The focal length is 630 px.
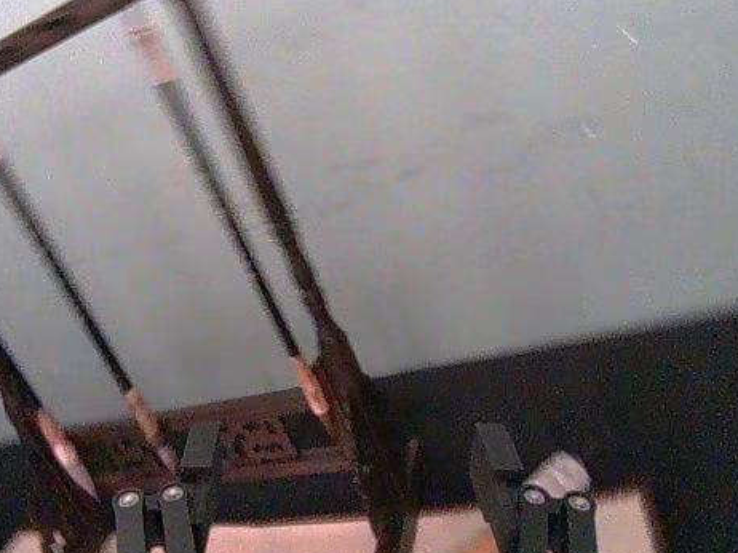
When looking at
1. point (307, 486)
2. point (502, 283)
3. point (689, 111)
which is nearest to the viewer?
point (689, 111)

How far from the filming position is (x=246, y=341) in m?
0.57

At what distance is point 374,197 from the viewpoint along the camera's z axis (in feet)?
1.56

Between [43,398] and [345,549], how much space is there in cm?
44.0

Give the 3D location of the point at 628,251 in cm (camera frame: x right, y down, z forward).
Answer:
(18.2, -1.8, 45.8)

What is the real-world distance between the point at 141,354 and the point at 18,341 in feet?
0.48

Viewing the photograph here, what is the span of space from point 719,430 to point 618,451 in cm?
5.4

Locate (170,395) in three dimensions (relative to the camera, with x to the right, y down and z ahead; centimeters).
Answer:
(-20.0, 12.0, 62.6)

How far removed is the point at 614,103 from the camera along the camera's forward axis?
41.0 cm

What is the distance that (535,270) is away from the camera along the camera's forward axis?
1.570ft

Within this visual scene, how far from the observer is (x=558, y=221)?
456 mm

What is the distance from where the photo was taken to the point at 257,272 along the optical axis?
12.54 inches

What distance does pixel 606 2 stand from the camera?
1.251 ft

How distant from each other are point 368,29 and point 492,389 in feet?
0.90

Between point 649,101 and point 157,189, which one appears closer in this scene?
point 649,101

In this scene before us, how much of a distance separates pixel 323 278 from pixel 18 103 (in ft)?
0.96

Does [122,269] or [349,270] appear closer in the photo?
[349,270]

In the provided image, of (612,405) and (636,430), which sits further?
(612,405)

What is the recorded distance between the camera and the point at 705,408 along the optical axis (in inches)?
15.39

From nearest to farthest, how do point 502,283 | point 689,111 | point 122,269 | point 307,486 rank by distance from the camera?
point 689,111, point 307,486, point 502,283, point 122,269

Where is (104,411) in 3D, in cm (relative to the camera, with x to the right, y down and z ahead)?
(-28.2, 14.4, 65.7)

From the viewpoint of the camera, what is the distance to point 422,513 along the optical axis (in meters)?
0.40

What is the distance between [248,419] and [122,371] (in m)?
0.08
